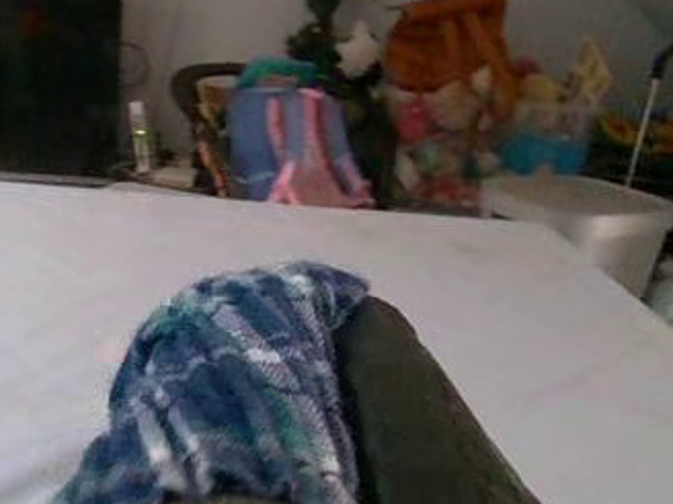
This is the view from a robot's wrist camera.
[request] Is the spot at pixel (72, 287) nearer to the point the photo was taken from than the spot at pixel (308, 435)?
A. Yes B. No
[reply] B. No
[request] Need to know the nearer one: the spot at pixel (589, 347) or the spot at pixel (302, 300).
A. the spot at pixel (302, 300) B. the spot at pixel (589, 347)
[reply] A. the spot at pixel (302, 300)
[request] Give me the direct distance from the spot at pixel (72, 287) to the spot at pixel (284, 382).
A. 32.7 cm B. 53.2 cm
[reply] B. 53.2 cm
